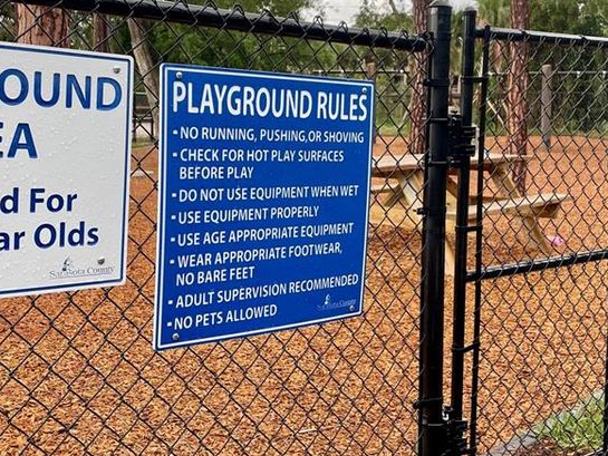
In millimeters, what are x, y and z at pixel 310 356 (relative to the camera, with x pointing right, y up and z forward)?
(37, -728, 4440)

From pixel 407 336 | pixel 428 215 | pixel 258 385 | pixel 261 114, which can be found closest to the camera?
pixel 261 114

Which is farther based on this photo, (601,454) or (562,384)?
(562,384)

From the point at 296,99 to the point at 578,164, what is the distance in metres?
13.9

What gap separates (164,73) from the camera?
1.71m

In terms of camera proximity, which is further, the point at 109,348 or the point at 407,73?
the point at 109,348

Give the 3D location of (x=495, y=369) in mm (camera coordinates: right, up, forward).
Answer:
(1071, -786, 4357)

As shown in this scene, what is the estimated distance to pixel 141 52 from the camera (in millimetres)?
15631

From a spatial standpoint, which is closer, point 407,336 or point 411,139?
point 407,336

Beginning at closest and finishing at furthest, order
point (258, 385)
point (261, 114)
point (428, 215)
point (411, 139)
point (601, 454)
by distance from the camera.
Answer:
1. point (261, 114)
2. point (428, 215)
3. point (601, 454)
4. point (258, 385)
5. point (411, 139)

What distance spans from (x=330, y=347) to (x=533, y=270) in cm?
191

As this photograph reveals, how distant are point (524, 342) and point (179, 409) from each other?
2.34 metres

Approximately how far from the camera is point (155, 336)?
183 centimetres

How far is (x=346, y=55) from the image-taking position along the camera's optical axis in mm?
2541

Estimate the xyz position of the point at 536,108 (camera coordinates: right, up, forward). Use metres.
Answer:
(6.04, 3.12, 19.81)

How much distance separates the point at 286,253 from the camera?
2.05 m

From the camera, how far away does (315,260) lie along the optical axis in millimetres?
2119

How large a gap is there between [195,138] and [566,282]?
5.27 metres

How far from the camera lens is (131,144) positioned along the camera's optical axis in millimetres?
1681

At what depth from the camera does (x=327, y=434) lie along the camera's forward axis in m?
3.47

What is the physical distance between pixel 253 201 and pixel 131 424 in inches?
72.6

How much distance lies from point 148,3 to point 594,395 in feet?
9.41

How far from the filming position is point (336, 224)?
2145 mm
